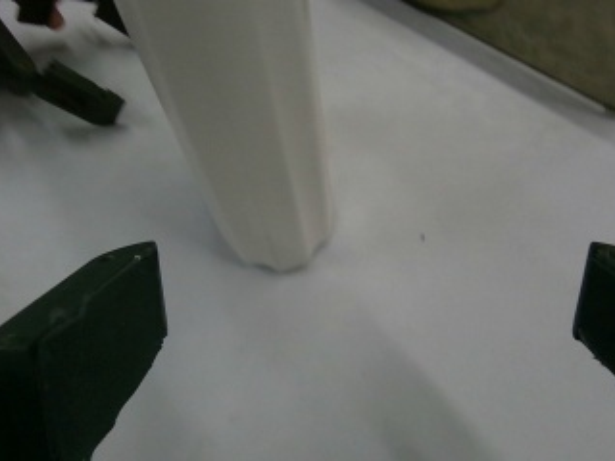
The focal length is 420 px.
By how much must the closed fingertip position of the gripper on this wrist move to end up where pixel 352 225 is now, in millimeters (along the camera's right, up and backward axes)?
(6, 9, -83)

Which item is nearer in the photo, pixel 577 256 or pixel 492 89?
pixel 577 256

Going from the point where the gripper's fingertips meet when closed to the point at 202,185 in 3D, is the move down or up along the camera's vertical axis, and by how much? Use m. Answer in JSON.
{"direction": "up", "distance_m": 0.022}

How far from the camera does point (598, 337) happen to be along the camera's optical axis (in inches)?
2.92

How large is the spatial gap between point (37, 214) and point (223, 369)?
0.448ft

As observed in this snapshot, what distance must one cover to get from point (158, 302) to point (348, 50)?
24.1 cm

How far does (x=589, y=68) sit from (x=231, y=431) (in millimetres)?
244

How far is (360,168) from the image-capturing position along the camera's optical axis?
21.5 centimetres

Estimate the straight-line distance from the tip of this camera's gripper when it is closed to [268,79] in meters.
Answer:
0.054

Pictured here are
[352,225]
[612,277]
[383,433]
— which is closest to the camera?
[612,277]

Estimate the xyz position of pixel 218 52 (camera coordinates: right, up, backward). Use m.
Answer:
(-0.022, 0.045, -0.106)

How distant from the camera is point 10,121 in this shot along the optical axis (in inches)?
10.64

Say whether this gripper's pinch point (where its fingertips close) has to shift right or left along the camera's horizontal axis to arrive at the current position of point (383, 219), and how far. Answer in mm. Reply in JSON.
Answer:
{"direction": "right", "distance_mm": 20}

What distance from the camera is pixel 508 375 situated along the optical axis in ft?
0.486

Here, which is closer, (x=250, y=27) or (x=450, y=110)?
(x=250, y=27)

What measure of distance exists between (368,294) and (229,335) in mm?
59

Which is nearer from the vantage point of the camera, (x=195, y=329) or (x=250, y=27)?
(x=250, y=27)

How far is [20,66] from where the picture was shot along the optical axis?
215 mm

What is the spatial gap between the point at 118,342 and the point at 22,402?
0.054 ft

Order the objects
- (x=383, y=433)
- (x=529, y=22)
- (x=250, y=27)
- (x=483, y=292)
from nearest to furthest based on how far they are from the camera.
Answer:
1. (x=250, y=27)
2. (x=383, y=433)
3. (x=483, y=292)
4. (x=529, y=22)

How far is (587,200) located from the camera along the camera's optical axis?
0.187 m

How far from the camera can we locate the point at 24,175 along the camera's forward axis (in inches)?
9.47

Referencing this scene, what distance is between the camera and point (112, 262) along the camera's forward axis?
7.6 cm

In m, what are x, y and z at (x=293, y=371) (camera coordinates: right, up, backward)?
(-0.005, -0.054, -0.159)

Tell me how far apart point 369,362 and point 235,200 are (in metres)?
0.078

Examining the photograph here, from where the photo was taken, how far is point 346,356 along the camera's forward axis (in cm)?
16.0

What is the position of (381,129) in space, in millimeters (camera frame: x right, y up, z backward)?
(41, 56, -229)
